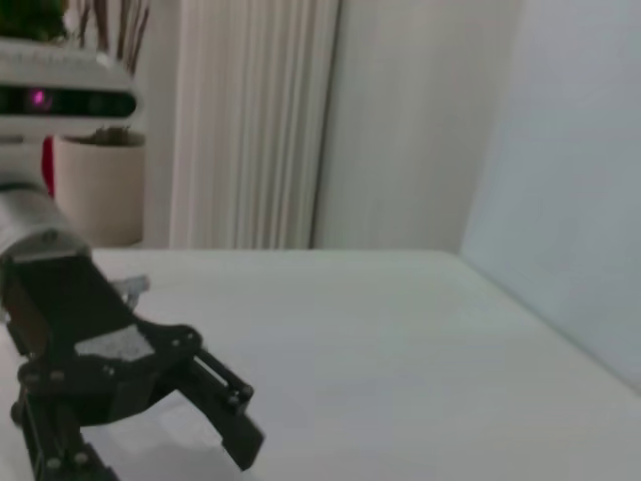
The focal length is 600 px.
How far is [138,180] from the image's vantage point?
2.111m

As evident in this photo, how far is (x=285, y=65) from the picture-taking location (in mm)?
1569

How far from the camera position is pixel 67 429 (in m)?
0.233

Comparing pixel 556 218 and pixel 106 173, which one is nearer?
pixel 556 218

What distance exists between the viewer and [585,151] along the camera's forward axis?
58.2 centimetres

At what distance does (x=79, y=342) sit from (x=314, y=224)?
1.551 metres

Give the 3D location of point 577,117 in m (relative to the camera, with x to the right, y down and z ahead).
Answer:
(0.243, -0.121, 0.594)

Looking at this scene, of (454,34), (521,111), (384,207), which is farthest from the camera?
(384,207)

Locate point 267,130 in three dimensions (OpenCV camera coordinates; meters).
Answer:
(-0.159, -0.298, 1.626)

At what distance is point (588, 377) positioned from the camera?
0.524 m

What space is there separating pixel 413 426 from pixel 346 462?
6.6cm

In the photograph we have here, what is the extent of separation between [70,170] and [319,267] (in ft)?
5.453

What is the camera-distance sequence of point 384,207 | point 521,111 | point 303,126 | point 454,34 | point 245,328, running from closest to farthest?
point 245,328 < point 521,111 < point 454,34 < point 384,207 < point 303,126

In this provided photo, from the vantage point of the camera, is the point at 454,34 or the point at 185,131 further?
the point at 185,131

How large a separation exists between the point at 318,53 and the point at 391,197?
534 mm

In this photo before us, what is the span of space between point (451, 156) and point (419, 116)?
0.497 feet

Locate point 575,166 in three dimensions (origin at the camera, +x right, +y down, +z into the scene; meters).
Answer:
(0.242, -0.073, 0.596)

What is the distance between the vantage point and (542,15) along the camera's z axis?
0.650 meters

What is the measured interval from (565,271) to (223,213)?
1.175 m

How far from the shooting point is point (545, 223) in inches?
25.02

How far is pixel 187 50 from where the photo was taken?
1465 millimetres

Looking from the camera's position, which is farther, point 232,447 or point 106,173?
point 106,173

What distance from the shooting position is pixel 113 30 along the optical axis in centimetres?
203.8
